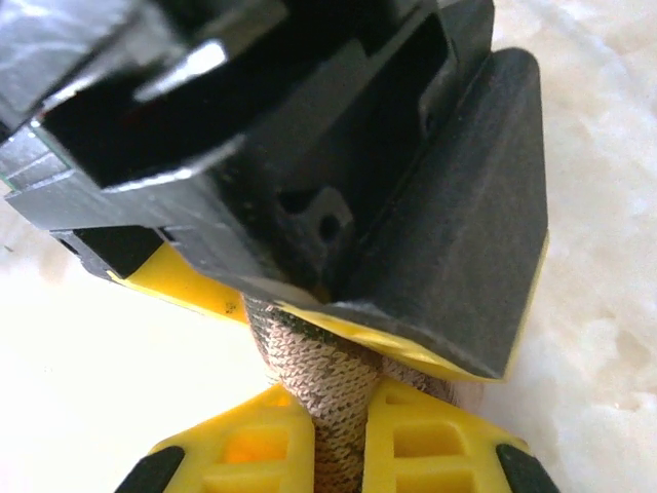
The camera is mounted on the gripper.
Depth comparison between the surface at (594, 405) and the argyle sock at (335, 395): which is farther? surface at (594, 405)
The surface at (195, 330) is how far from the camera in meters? 0.151
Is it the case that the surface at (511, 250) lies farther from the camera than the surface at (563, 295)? No.
